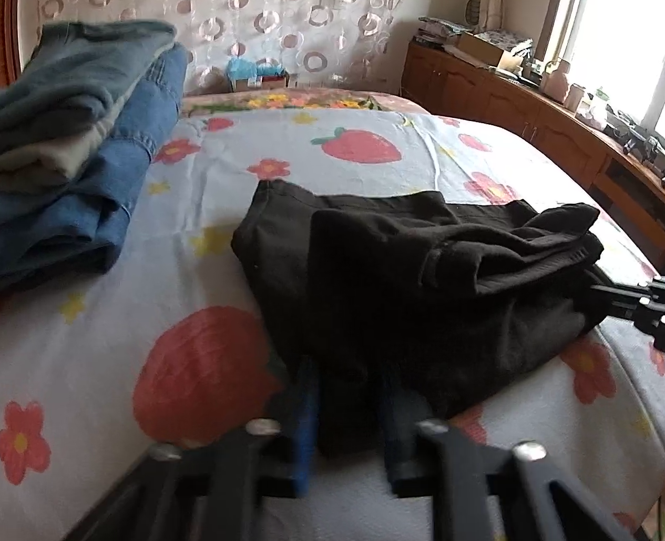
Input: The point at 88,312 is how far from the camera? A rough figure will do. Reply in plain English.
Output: The estimated depth of the point at 88,312 from the camera is 135 mm.
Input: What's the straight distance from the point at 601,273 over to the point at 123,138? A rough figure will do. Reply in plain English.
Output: The 3D distance between the point at 601,273 and the point at 123,138 comes to 312 mm.
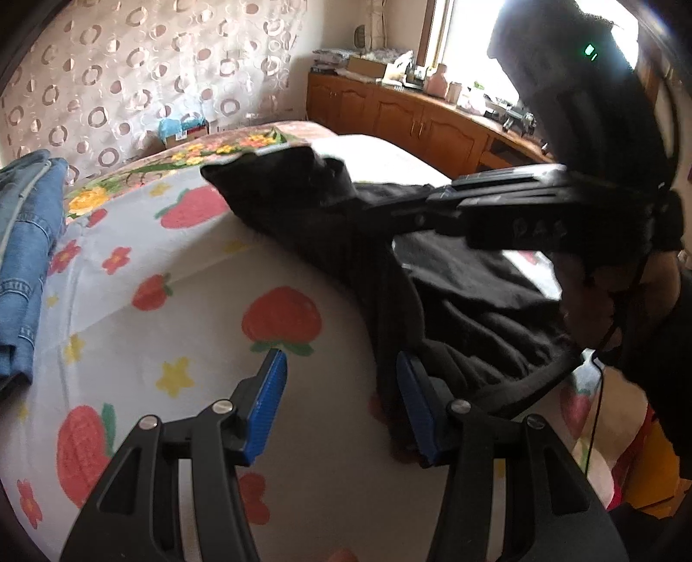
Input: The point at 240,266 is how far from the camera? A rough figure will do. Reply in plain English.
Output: The estimated depth of the point at 240,266 from the camera is 185 mm.
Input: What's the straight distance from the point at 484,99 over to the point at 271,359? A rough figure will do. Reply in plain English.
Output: The 3D distance between the point at 484,99 and the point at 271,359 comes to 1679 mm.
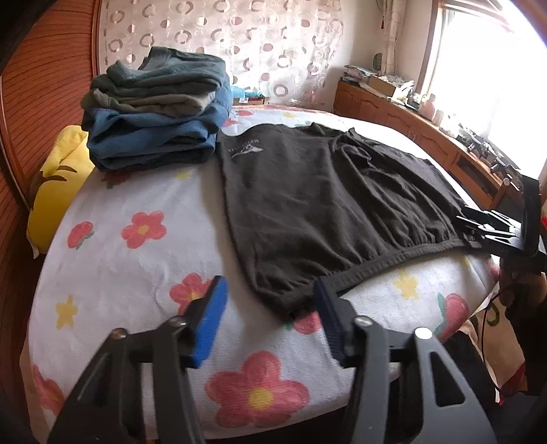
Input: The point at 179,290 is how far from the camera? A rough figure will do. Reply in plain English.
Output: The estimated depth of the point at 179,290 from the camera is 125 mm.
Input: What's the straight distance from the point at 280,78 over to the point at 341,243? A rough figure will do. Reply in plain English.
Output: The 3D distance between the point at 280,78 and the point at 341,243 comes to 2094 mm.
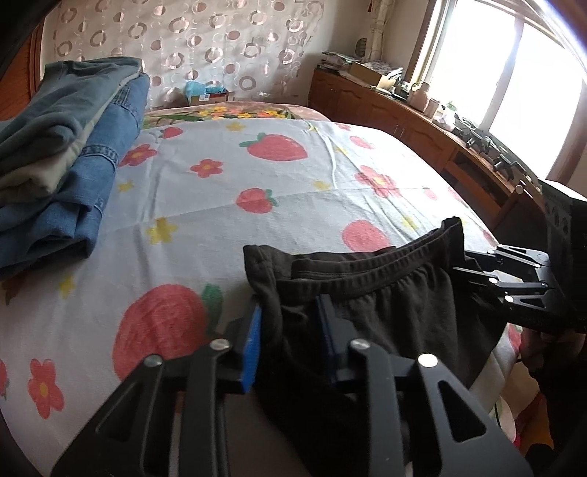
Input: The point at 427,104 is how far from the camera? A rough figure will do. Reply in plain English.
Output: The estimated depth of the point at 427,104 from the camera is 1150 mm.
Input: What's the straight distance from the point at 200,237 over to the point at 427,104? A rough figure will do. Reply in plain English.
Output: The 3D distance between the point at 200,237 and the point at 427,104 comes to 1741 mm.
